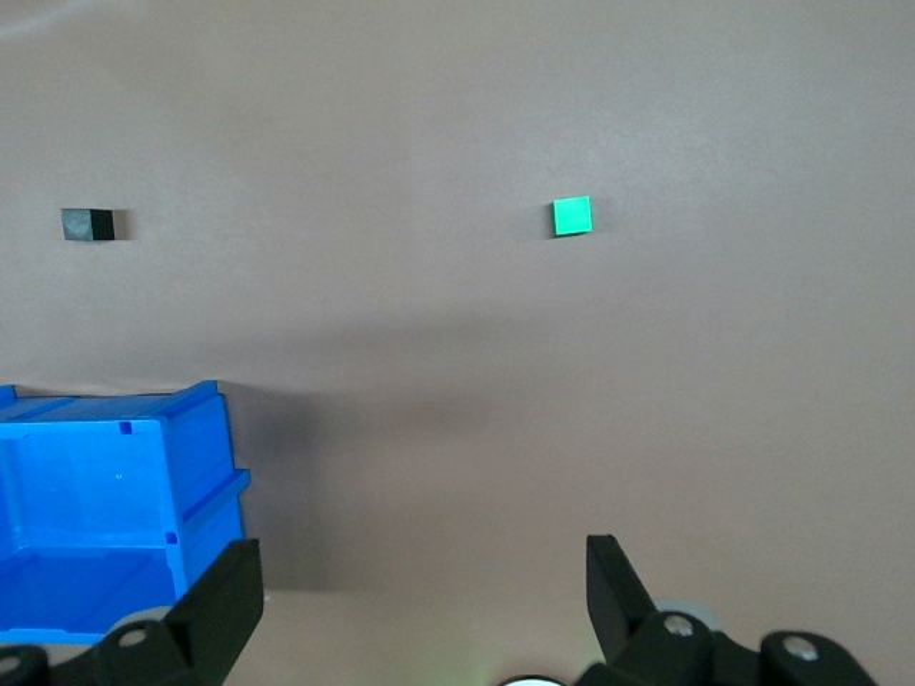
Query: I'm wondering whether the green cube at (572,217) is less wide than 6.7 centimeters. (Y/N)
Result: Y
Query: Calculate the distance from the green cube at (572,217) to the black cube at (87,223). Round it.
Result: Close to 54 centimeters.
